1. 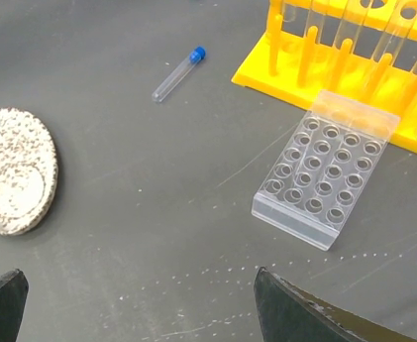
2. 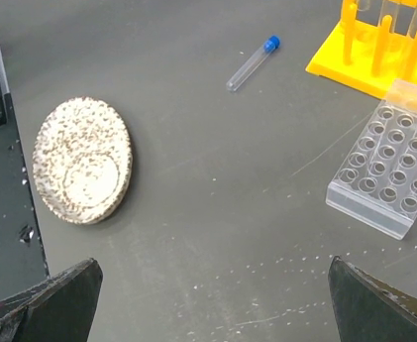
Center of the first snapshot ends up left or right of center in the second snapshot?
Right
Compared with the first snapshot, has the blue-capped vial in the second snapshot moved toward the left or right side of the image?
Right
